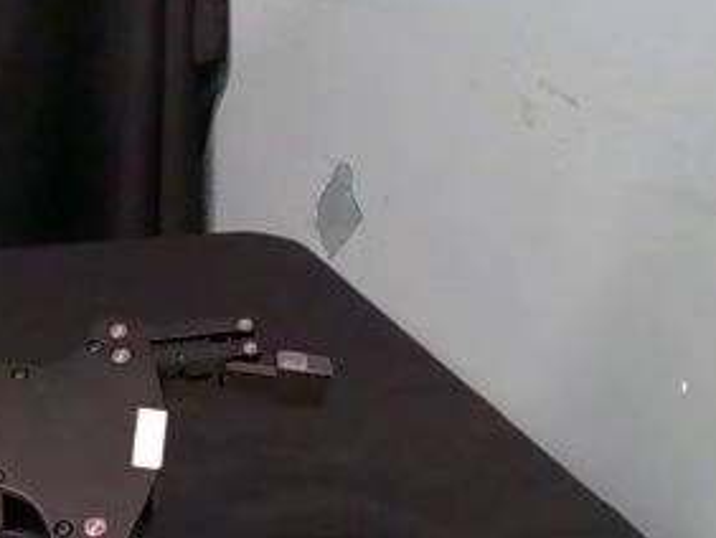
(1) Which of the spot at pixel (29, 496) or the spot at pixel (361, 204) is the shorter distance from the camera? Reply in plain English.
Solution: The spot at pixel (29, 496) sits closer.
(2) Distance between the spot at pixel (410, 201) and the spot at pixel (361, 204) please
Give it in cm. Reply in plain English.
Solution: Roughly 6.1 centimeters.
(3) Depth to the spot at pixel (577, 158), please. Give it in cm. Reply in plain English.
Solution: The spot at pixel (577, 158) sits about 53.1 centimeters away.
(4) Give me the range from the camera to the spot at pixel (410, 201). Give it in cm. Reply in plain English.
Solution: The depth is 66.8 centimeters.
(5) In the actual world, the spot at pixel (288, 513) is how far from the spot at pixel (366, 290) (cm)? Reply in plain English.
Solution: It comes to 27.8 centimeters.
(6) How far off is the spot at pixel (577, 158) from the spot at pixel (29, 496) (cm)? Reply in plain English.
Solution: They're about 35.7 centimeters apart.
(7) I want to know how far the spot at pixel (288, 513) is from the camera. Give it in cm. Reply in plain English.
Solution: Roughly 46.8 centimeters.
